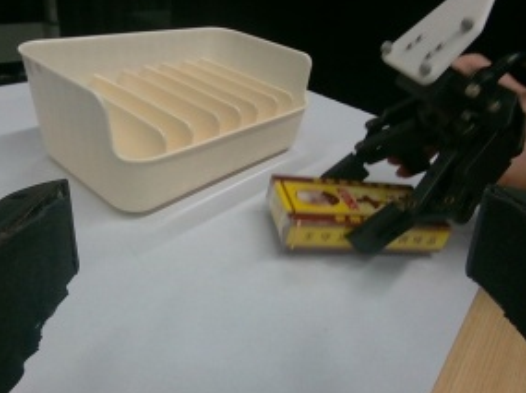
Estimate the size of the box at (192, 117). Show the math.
Actual size ≈ 22.5 cm
Opposite edges: (42, 129), (303, 109)
Size in pixels = sqrt((303 - 42)^2 + (129 - 109)^2) = 262 px
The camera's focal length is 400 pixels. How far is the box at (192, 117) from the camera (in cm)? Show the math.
Depth = focal length * actual size / size in pixels = 400 * 22.5 / 262 = 34.4 cm
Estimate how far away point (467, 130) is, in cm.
24.7
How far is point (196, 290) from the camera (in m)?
0.238
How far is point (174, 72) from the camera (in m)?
0.388
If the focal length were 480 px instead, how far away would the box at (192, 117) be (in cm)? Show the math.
Depth = focal length * actual size / size in pixels = 480 * 22.5 / 262 = 41.2 cm
